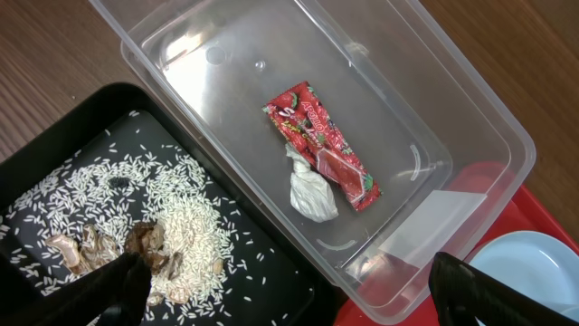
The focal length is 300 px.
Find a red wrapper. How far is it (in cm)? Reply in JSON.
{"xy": [321, 145], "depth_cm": 27.7}
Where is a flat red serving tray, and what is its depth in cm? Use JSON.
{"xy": [532, 214], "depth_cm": 32.6}
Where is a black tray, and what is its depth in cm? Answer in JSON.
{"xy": [54, 172], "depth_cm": 25.3}
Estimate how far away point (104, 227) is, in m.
0.25
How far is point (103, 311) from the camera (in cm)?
7.4
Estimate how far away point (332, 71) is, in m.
0.31
